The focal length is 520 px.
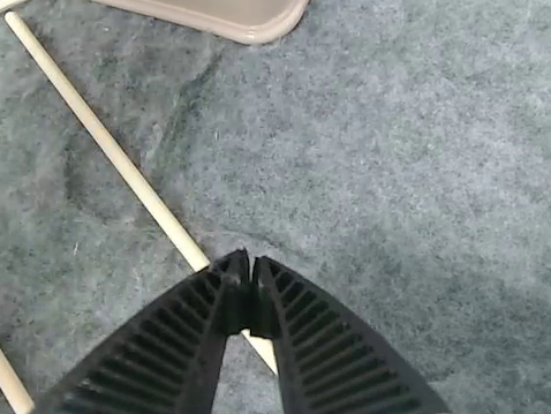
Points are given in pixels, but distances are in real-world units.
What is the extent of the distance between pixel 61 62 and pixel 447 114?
15.5cm

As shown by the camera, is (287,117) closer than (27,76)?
Yes

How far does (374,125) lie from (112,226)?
99 mm

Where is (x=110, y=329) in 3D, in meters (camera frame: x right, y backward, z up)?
(-0.054, -0.174, -0.040)

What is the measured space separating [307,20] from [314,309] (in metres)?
0.133

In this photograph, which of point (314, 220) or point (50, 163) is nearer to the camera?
point (314, 220)

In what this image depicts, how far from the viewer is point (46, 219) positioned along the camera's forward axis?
19.1cm

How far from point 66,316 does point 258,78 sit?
4.23 inches

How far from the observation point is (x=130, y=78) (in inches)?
8.10

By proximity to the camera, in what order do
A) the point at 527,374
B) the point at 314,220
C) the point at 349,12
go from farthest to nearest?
the point at 349,12
the point at 314,220
the point at 527,374

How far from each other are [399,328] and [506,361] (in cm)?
3.1

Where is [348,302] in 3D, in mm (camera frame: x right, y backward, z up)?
(23, -162, -30)

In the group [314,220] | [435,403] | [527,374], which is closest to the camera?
[435,403]

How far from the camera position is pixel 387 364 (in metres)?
0.090

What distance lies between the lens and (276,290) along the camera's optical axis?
4.42 inches

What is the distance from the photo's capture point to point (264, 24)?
195mm

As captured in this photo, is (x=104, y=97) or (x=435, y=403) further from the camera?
(x=104, y=97)

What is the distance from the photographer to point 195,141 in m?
0.191

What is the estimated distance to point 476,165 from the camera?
169mm

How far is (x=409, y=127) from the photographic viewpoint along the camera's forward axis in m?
0.178

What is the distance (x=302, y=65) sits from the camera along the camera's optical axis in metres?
0.194

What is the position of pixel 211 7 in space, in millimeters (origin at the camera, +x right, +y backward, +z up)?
(-24, -194, 75)

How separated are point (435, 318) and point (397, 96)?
0.254 ft
